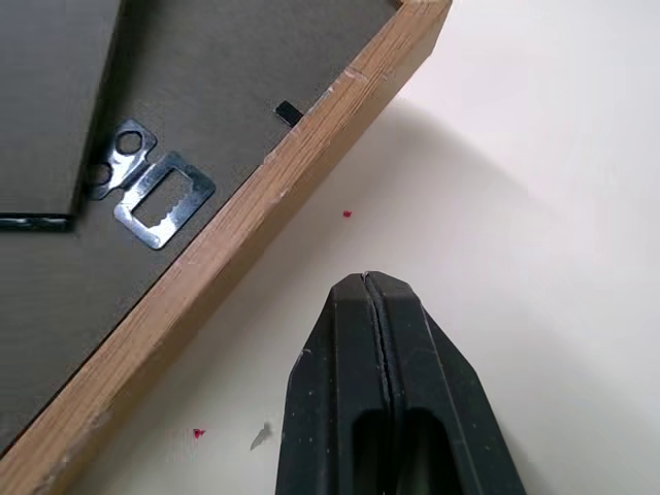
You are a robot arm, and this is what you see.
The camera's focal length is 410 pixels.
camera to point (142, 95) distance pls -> It's 0.105 m away.
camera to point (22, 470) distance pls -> It's 0.073 m away.
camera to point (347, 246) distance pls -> It's 0.122 m away.
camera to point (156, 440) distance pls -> It's 0.100 m away.
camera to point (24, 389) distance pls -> It's 0.087 m away.
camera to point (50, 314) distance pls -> It's 0.091 m away.
